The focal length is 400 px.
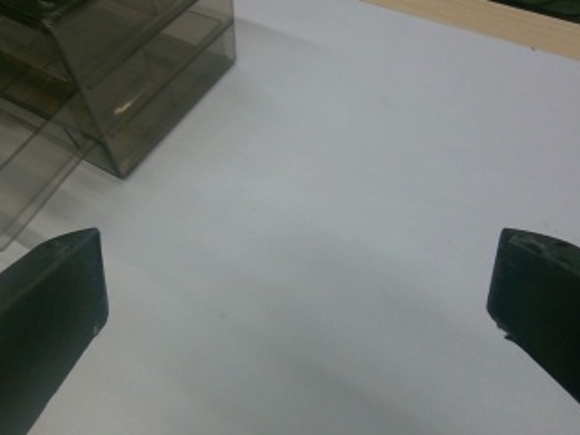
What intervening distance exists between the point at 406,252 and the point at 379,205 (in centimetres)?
3.3

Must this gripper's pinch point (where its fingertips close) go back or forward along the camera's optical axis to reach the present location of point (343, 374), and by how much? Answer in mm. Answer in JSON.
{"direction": "forward", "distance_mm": 74}

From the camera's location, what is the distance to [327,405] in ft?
0.59

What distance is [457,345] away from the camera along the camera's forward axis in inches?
7.77

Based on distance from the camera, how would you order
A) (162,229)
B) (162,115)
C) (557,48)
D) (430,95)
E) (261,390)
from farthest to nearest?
1. (557,48)
2. (430,95)
3. (162,115)
4. (162,229)
5. (261,390)

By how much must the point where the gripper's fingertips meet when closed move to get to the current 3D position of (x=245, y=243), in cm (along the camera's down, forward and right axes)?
(0.8, 10.6, -2.5)

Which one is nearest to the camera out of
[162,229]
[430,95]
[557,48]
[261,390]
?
[261,390]

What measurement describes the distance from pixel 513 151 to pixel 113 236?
0.25 meters

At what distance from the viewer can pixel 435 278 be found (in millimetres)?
215

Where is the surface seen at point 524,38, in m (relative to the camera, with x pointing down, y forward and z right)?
(-0.146, 0.336, 0.191)

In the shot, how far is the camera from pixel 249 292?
204 millimetres

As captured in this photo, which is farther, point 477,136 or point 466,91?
point 466,91

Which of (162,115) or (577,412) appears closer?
(577,412)

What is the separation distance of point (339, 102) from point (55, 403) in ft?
0.80

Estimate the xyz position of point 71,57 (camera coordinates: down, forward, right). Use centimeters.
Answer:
(-7.1, 16.5, -9.6)

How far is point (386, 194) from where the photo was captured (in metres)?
0.24

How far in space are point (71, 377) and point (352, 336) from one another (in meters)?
0.14

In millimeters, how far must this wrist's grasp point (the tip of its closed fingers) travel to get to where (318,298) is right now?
100

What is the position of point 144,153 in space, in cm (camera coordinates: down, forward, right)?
(-4.1, 24.3, -9.2)

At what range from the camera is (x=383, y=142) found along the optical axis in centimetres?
26.4

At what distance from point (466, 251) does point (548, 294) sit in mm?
155

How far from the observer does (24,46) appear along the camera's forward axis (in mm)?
172

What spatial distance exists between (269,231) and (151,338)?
8.4 cm

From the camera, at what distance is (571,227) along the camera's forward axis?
0.24 m

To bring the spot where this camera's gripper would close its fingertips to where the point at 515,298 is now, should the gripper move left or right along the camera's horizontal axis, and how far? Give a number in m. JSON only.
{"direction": "right", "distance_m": 0.047}

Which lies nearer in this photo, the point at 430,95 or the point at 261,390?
the point at 261,390

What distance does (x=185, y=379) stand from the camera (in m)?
0.18
